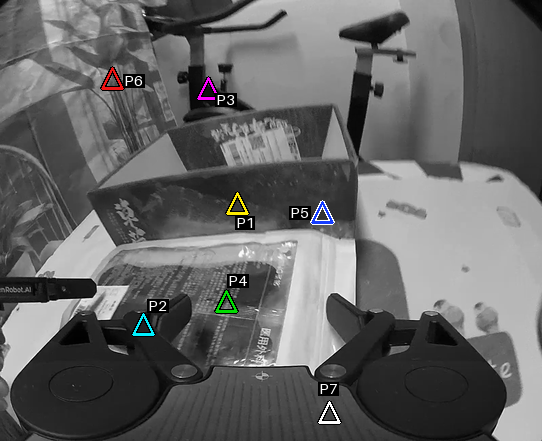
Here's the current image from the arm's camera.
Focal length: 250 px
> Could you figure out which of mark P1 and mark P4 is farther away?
Mark P1
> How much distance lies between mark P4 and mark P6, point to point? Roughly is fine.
70 centimetres
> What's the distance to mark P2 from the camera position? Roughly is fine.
8 centimetres
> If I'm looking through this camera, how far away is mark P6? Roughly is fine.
51 centimetres
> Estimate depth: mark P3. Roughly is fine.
79 centimetres
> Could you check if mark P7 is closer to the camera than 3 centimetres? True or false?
False
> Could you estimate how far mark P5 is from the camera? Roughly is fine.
21 centimetres
